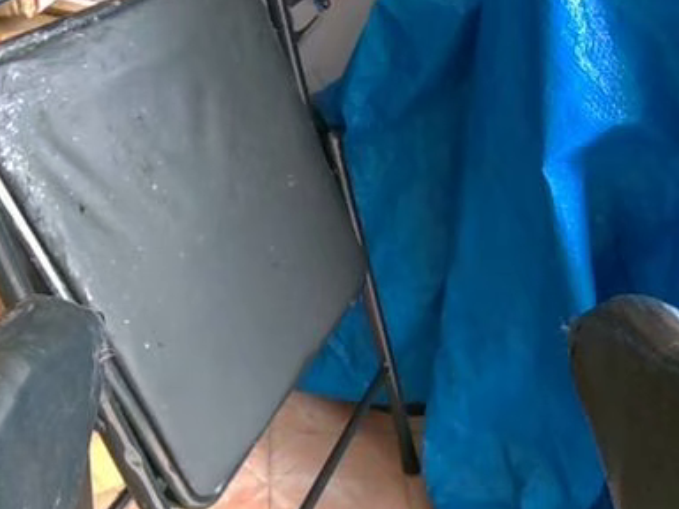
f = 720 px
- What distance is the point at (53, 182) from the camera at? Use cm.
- About 47 cm
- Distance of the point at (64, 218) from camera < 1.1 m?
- Yep
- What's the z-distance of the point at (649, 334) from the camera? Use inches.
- About 3 in
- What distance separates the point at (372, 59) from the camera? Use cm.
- About 78 cm
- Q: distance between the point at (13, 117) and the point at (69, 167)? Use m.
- About 0.05 m
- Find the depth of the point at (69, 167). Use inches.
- About 19 in
